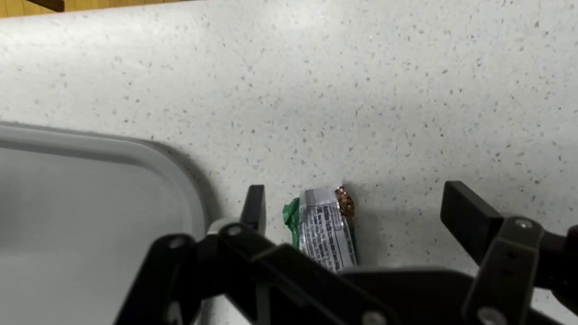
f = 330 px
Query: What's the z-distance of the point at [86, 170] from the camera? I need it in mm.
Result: 230 millimeters.
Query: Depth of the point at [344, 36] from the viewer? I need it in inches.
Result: 8.1 inches.
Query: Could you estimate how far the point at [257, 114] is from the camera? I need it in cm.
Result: 21.8 centimeters.
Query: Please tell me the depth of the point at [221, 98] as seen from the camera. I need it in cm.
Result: 21.7 centimeters.
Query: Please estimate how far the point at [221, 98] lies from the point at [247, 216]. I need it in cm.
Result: 11.4 centimeters.
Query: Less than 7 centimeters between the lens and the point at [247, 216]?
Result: No.
